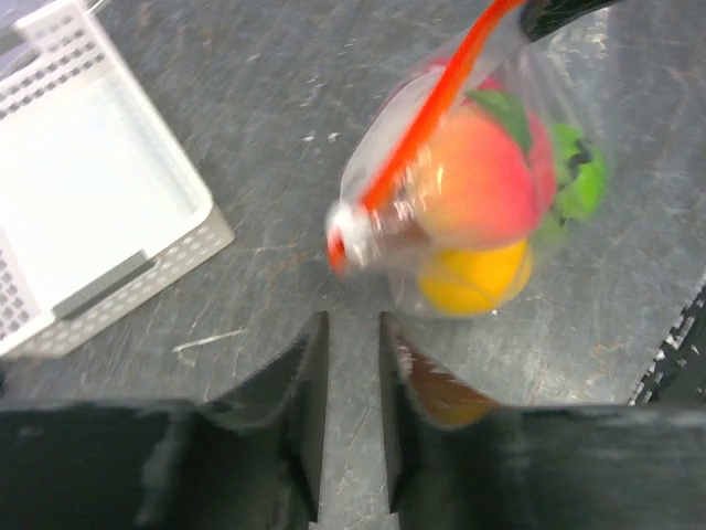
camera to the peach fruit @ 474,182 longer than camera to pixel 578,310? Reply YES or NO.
NO.

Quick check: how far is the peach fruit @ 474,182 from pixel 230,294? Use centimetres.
About 26.7 centimetres.

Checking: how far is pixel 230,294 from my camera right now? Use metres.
About 0.395 metres.

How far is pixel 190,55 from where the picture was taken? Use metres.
About 0.485 metres.

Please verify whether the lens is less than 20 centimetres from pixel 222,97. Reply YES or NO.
NO.

